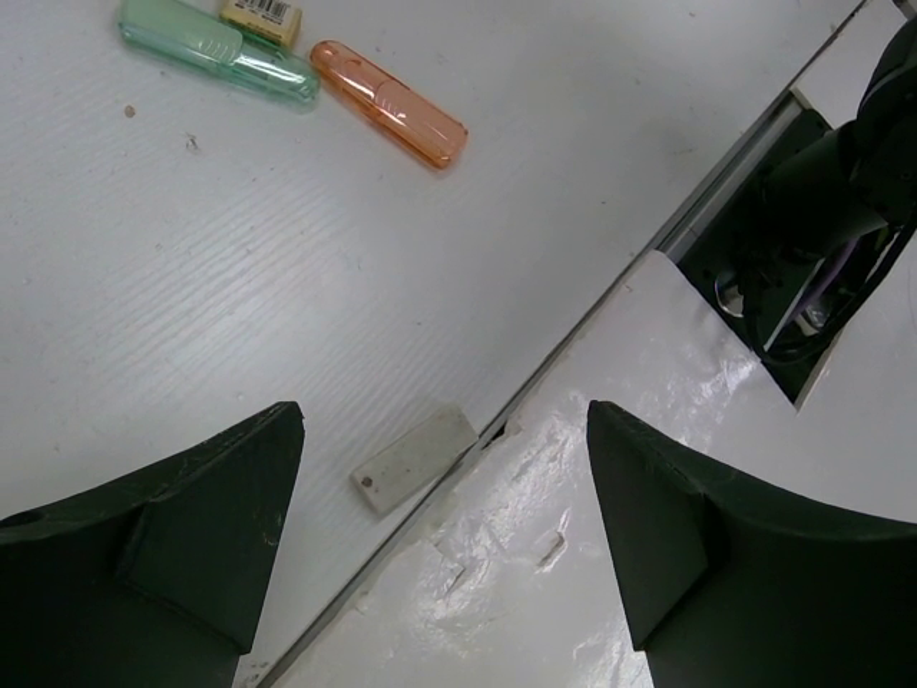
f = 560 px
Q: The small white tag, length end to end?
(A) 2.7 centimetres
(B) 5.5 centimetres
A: (B)
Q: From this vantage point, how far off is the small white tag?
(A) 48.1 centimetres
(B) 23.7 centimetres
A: (B)
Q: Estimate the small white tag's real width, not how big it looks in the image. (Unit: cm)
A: 2.2 centimetres
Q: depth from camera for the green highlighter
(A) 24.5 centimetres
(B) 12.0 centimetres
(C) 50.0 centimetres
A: (A)
